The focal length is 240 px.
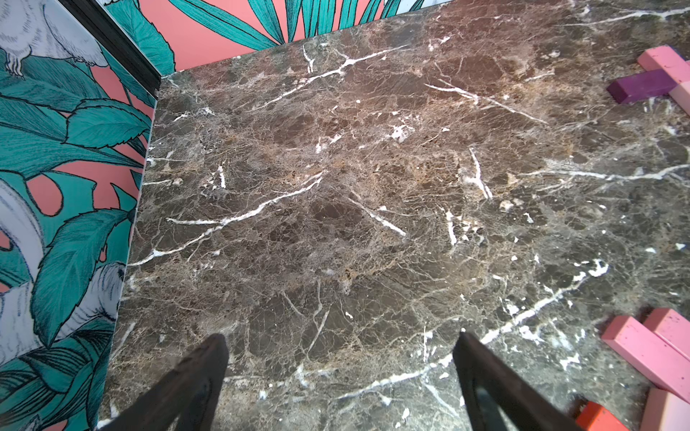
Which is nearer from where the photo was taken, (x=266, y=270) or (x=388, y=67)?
(x=266, y=270)

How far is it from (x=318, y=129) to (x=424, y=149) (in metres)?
0.157

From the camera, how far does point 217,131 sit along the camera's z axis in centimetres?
39.5

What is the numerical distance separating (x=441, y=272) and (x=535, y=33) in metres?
0.397

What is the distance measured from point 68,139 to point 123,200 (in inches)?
3.97

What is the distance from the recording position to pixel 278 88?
414mm

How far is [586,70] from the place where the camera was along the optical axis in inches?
13.52

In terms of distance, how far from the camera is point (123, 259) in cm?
37.2

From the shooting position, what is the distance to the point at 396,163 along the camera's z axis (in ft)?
1.080

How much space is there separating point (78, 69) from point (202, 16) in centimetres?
20.4

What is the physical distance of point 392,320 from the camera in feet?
0.846

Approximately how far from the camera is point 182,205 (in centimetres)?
35.0

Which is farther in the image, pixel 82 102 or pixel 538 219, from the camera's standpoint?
pixel 82 102

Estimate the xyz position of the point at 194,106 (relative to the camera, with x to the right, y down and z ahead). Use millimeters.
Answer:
(-253, -168, 425)

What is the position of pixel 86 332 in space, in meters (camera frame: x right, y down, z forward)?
(-0.318, 0.146, 0.304)

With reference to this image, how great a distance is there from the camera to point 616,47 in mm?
351

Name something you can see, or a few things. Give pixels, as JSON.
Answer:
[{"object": "purple block", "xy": [641, 86]}]

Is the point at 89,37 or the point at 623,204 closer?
the point at 623,204
